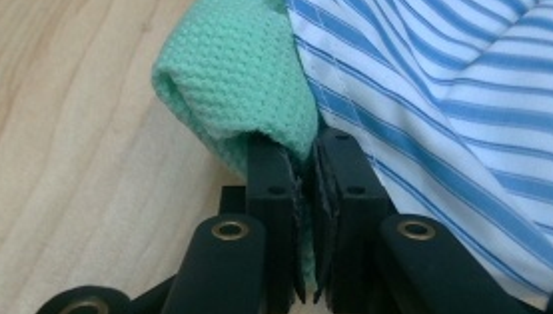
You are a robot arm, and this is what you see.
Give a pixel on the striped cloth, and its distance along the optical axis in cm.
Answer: column 466, row 61, 13.9 cm
